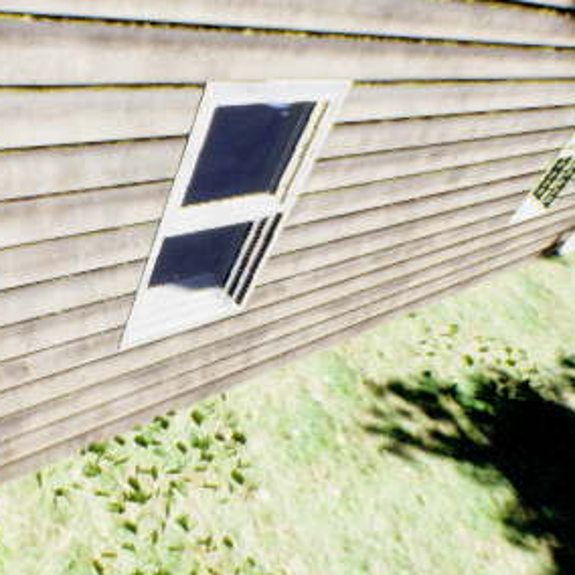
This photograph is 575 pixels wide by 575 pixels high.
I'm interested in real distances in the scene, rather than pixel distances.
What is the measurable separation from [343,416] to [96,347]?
265 cm

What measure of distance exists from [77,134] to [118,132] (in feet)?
0.64

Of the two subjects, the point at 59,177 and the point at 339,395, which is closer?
the point at 59,177

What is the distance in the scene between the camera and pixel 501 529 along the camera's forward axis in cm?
521

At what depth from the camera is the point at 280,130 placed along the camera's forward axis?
992cm

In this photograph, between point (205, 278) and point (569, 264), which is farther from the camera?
point (569, 264)

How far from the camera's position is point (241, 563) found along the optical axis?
3972 millimetres

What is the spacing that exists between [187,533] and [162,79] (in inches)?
109

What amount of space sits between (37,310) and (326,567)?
261 cm

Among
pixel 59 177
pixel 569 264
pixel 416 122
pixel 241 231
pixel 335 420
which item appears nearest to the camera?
pixel 59 177

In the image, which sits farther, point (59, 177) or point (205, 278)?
point (205, 278)

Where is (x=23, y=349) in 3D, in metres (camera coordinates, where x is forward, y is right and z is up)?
(2.98, -1.30, -0.30)

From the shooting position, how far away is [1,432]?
3.28 metres

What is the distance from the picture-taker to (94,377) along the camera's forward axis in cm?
361

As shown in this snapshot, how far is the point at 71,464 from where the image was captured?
12.9 feet

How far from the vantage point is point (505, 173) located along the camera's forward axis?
6253 mm

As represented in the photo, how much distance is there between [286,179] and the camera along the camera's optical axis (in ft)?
12.4

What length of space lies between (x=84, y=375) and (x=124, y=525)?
3.37 ft

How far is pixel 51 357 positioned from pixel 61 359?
8cm

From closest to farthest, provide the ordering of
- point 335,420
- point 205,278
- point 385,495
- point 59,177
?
1. point 59,177
2. point 385,495
3. point 335,420
4. point 205,278

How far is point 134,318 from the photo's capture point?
3.49m

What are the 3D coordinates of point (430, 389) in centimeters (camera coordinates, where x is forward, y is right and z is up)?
(628, 126, -97)

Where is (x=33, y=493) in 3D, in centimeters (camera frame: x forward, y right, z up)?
(370, -157, -127)
